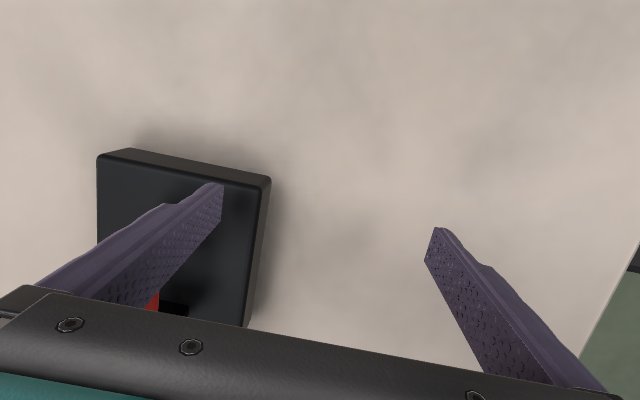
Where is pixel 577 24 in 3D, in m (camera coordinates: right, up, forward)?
(0.170, 0.116, 0.223)

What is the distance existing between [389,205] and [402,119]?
67 mm

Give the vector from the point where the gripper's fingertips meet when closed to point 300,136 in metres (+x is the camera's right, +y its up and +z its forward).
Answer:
(-0.019, 0.063, 0.051)

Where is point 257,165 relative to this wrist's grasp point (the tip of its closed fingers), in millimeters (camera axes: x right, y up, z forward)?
(-54, 42, 60)

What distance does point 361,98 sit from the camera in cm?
24.7

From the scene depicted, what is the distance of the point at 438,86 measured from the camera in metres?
0.24

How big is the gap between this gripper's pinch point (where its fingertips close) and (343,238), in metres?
0.08

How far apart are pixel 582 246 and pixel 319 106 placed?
0.23 m

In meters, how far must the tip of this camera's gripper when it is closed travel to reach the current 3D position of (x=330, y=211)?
0.07

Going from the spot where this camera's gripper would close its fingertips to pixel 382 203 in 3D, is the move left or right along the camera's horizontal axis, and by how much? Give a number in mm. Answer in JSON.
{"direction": "right", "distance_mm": 46}

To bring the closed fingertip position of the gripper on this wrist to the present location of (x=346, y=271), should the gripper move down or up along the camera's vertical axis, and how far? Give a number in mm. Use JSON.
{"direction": "down", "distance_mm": 47}

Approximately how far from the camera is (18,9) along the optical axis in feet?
0.81

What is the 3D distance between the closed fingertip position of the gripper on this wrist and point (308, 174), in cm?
7.0

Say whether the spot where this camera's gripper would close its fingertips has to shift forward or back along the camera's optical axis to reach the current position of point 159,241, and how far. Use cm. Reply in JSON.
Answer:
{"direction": "back", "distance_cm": 8.1}

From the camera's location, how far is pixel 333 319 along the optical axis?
0.30 m

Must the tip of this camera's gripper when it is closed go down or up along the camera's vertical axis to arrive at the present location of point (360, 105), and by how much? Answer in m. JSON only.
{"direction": "up", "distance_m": 0.084}

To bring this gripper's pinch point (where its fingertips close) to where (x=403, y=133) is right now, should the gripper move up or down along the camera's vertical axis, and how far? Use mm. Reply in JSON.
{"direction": "up", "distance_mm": 64}

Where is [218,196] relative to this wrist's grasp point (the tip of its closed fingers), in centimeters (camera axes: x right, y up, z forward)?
(-6.2, 1.7, -1.5)

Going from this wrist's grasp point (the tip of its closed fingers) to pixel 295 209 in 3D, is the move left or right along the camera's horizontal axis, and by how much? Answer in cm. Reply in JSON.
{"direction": "left", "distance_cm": 2.4}

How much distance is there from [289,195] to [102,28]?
183 millimetres
